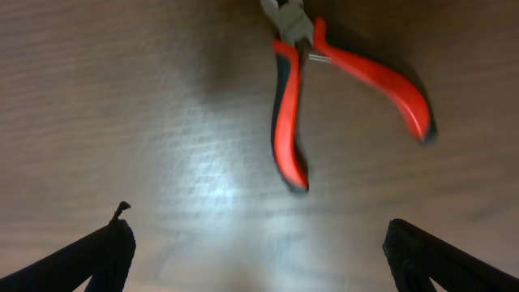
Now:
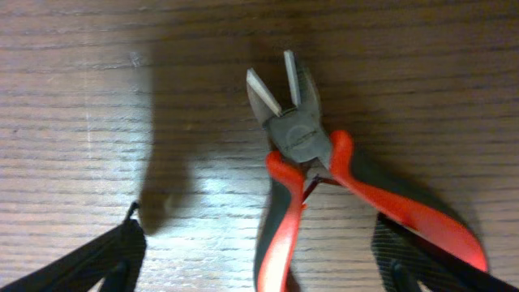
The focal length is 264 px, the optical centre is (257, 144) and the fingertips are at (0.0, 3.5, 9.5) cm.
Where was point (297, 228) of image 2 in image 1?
[298, 91]
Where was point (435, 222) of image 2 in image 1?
[393, 81]
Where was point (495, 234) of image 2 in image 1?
[432, 88]
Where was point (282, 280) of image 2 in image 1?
[290, 139]
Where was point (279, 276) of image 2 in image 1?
[289, 134]
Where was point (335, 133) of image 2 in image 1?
[314, 19]
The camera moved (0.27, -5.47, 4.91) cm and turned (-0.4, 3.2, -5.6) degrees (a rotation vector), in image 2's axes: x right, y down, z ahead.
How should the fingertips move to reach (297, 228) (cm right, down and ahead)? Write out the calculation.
In image 1: (298, 91)
Lens distortion: small
Corrected for the turn = (298, 91) rotated by (0.4, -3.2, 5.6) degrees = (288, 93)
Disparity in y = 93 - 228 = -135 px
Pixels from centre = 93 - 144 = -51 px
Depth = (focal length * move down - pixels from centre * move ahead) / disparity = (264 * (-5.47) - (-51) * 4.91) / (-135) = (-1444.08 - (-250.41)) / (-135) = -1193.67 / (-135) = 8.8 cm
Right of the camera = (x - centre x) * depth / focal length = (297 - 257) * 8.8 / 264 = 1.3 cm
Down from the camera = (y - centre y) * depth / focal length = (228 - 144) * 8.8 / 264 = 2.8 cm
From the fingertips = (right, down, depth) - fingertips = (1.3, 2.8, 8.8) - (0.0, 3.5, 9.5) = (1.3, -0.7, -0.7) cm
Between the fingers? yes
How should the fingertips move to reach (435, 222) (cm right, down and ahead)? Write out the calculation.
In image 1: (393, 81)
Lens distortion: small
Corrected for the turn = (393, 81) rotated by (0.4, -3.2, 5.6) degrees = (380, 93)
Disparity in y = 93 - 222 = -129 px
Pixels from centre = 93 - 144 = -51 px
Depth = (focal length * move down - pixels from centre * move ahead) / disparity = (264 * (-5.47) - (-51) * 4.91) / (-129) = (-1444.08 - (-250.41)) / (-129) = -1193.67 / (-129) = 9.3 cm
Right of the camera = (x - centre x) * depth / focal length = (435 - 257) * 9.3 / 264 = 6.3 cm
Down from the camera = (y - centre y) * depth / focal length = (222 - 144) * 9.3 / 264 = 2.7 cm
From the fingertips = (right, down, depth) - fingertips = (6.3, 2.7, 9.3) - (0.0, 3.5, 9.5) = (6.3, -0.8, -0.2) cm
Between the fingers? no
